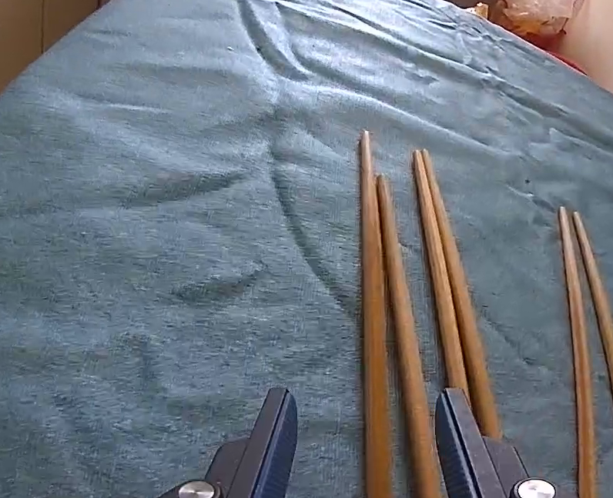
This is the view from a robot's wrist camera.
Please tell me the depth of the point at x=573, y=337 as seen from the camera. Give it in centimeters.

The point at x=573, y=337 sits about 20.4 centimeters away.

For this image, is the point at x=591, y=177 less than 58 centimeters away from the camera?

Yes.

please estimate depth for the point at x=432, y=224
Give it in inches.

Its depth is about 8.5 inches.

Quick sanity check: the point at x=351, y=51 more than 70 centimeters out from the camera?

No.

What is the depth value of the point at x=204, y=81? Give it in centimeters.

The point at x=204, y=81 sits about 24.6 centimeters away.

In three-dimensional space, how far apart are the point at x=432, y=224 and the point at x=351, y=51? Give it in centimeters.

Best guess: 17.4 centimeters.

